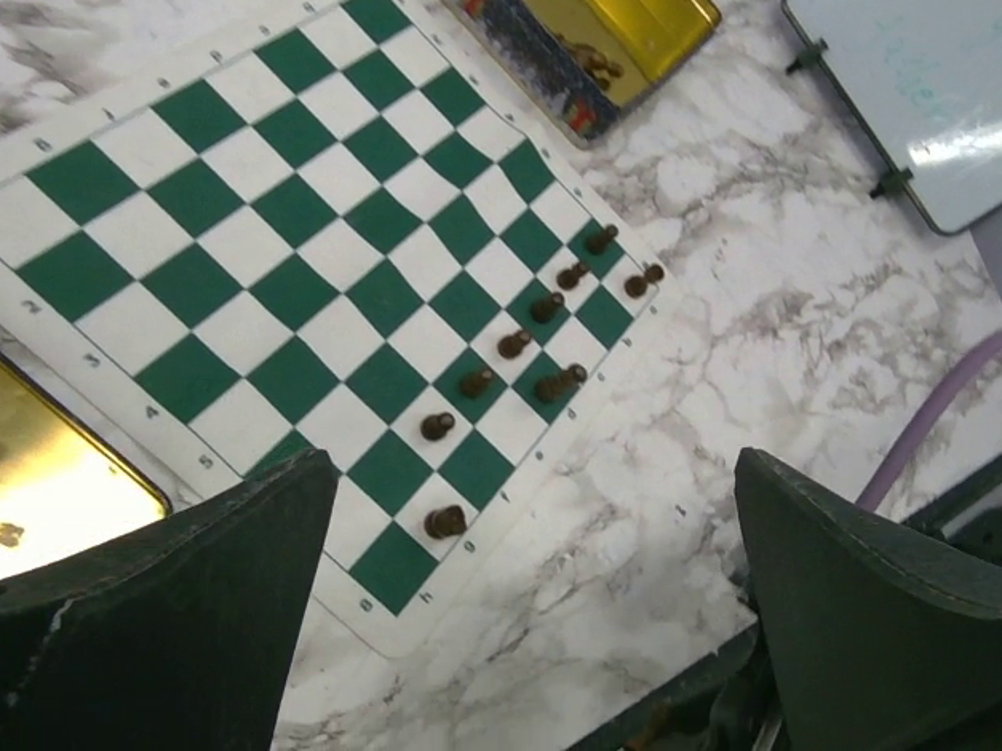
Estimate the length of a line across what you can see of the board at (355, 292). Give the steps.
Physical size: about 33.0 cm
Endpoints: (119, 86), (552, 464)
Apparent size = sqrt((552 - 119)^2 + (464 - 86)^2) = 575 px
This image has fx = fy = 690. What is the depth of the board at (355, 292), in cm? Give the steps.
Distance from the camera = focal length * physical size / apparent size = 690 * 33.0 / 575 = 39.6 cm
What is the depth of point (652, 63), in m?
0.58
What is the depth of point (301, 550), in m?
0.13
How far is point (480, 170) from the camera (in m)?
0.47
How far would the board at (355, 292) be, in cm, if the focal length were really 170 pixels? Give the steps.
Distance from the camera = focal length * physical size / apparent size = 170 * 33.0 / 575 = 9.8 cm
